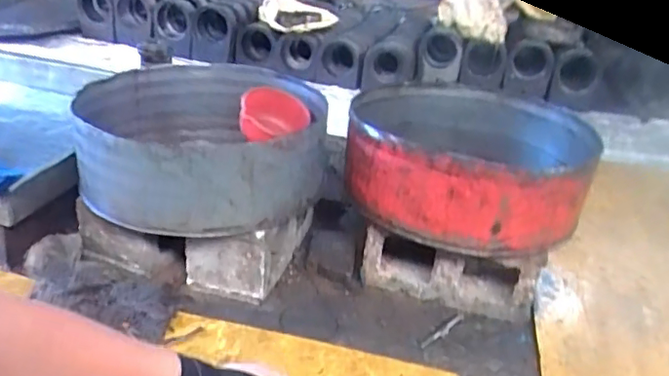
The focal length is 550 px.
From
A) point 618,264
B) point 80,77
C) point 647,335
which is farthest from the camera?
point 80,77

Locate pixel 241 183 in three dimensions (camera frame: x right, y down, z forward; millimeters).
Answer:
(-176, -8, 1039)

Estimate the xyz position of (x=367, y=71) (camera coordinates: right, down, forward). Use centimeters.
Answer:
(16.2, -57.6, 272.5)

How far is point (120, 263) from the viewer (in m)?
1.22

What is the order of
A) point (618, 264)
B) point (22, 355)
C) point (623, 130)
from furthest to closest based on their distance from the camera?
point (623, 130) → point (618, 264) → point (22, 355)

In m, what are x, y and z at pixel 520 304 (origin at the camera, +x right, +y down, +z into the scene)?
(0.395, 0.248, 1.172)

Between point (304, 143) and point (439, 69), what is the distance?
1.84 m

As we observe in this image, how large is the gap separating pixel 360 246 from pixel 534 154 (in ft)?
1.69

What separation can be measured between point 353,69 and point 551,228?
1.71m

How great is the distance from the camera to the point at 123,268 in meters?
1.22

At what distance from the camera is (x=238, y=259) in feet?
3.77

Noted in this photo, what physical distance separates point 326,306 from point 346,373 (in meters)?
0.20

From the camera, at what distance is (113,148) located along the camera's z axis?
1.05 meters

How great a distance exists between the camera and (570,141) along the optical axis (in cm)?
135.0

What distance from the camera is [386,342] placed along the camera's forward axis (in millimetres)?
1100

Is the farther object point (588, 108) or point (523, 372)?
point (588, 108)

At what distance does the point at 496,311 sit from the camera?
3.886ft

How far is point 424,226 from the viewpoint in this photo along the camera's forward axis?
3.685ft

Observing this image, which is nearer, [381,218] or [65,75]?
[381,218]

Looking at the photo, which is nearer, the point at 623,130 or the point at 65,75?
the point at 65,75

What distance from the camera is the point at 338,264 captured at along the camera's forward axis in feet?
4.07

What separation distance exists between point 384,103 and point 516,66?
154.1cm

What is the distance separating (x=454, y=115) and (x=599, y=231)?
554 millimetres
